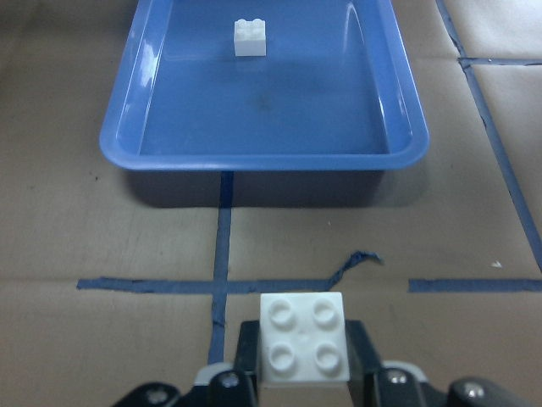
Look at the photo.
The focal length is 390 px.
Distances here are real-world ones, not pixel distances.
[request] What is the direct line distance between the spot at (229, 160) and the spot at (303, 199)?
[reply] About 2.6 inches.
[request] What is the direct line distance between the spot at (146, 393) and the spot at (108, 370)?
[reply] About 6.8 inches.
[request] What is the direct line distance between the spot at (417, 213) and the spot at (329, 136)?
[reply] About 4.0 inches.
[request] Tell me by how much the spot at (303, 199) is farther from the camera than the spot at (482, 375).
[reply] By about 2.7 inches.
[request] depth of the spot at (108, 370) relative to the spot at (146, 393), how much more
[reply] My estimate is 5.8 inches.
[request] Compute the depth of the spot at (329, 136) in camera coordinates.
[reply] Roughly 14.0 inches from the viewpoint.
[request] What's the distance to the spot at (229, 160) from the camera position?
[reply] About 11.8 inches.
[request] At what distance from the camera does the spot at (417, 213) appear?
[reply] I'd estimate 12.3 inches.
